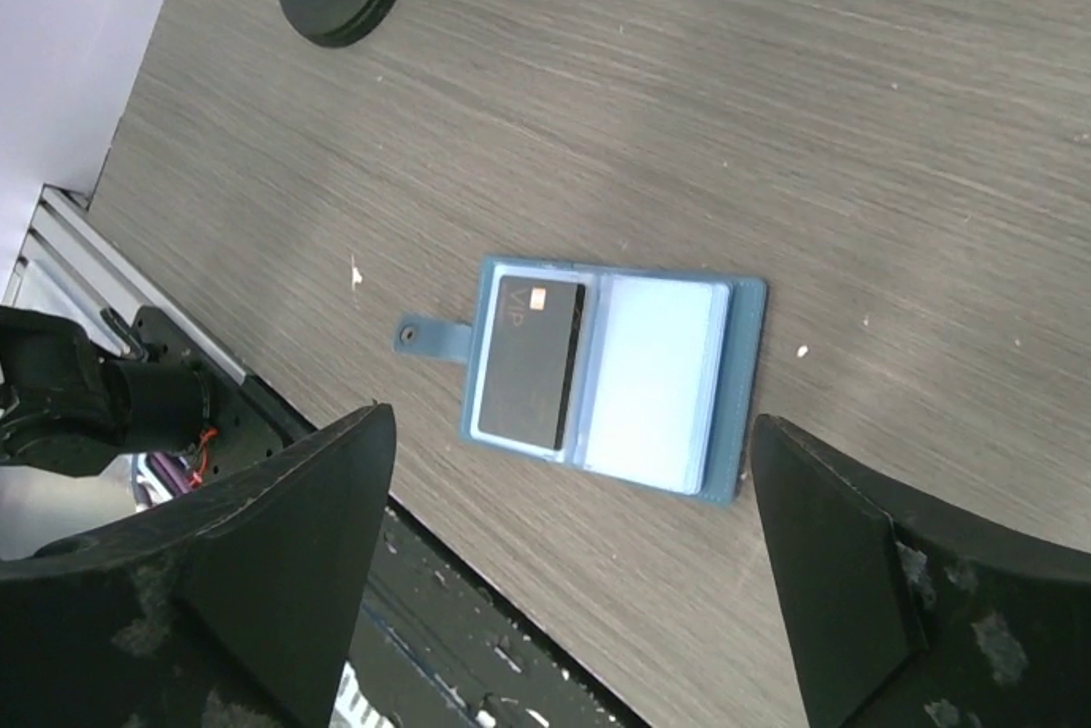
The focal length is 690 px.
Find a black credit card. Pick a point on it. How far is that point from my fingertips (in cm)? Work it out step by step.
Where the fingertips would meet: at (565, 427), depth ~ 14.9 cm
Black credit card: at (539, 306), depth ~ 35.7 cm
Forward = object depth - fingertip depth = 35.7 - 14.9 = 20.8 cm
Right of the fingertips ~ -1.7 cm
Down from the fingertips ~ -3.9 cm
Distance = sqrt(forward**2 + right**2 + down**2) = sqrt(20.8**2 + (-1.7)**2 + (-3.9)**2) = 21.2 cm
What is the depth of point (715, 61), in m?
0.331
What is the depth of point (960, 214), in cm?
27.8
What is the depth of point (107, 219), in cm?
57.9
